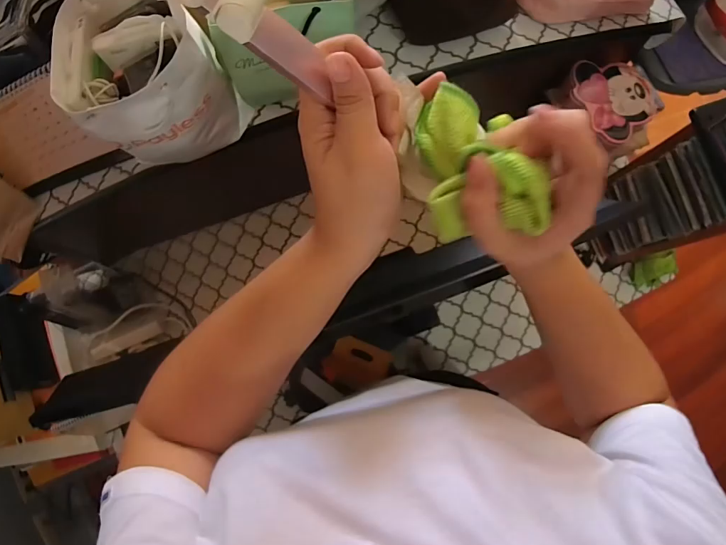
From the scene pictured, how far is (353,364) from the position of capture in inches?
24.30

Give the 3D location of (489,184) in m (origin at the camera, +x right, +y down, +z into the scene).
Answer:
(0.064, -0.044, 0.214)

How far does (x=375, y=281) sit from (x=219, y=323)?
194mm

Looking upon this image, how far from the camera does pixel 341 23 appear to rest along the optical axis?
38.1 centimetres

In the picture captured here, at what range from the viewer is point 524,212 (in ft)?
0.701

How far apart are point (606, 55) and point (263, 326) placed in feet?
2.790

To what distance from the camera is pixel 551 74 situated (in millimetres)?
730

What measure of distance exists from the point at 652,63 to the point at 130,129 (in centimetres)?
91.4

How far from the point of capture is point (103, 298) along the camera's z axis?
0.696 metres

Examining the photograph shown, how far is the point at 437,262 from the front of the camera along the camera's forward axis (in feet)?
1.427

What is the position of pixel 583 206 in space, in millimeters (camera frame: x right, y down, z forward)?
(111, -31, 199)

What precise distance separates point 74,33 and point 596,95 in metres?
0.771

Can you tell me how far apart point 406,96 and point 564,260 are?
0.152m

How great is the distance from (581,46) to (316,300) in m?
0.779

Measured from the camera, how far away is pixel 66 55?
12.46 inches

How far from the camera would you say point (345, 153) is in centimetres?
21.4

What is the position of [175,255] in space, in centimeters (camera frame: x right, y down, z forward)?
(-39.9, -2.5, 87.1)

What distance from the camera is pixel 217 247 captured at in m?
0.876
